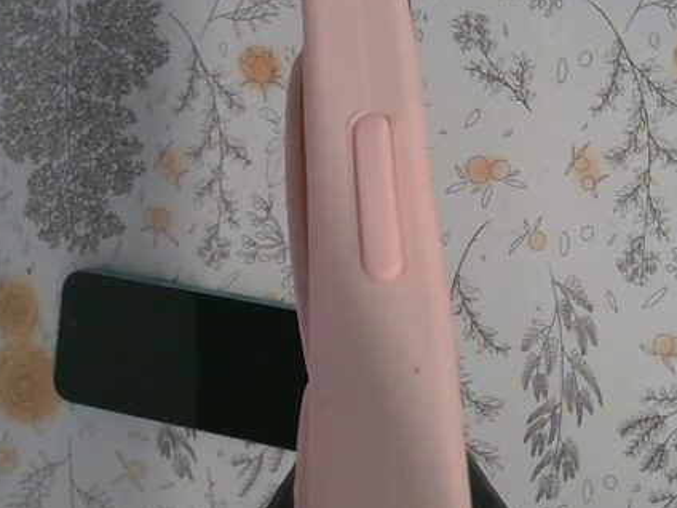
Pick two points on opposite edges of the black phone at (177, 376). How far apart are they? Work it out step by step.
Real size ~ 7.0 cm
Endpoints: (168, 424), (194, 291)
Size in the image = sqrt((194 - 168)**2 + (424 - 291)**2) = 136 px
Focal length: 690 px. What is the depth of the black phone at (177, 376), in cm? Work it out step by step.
Depth = focal length * real size / size in the image = 690 * 7.0 / 136 = 35.5 cm
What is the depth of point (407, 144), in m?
0.064
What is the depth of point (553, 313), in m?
0.321
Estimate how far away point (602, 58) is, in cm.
31.2
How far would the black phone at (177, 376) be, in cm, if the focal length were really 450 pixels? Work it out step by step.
Depth = focal length * real size / size in the image = 450 * 7.0 / 136 = 23.2 cm
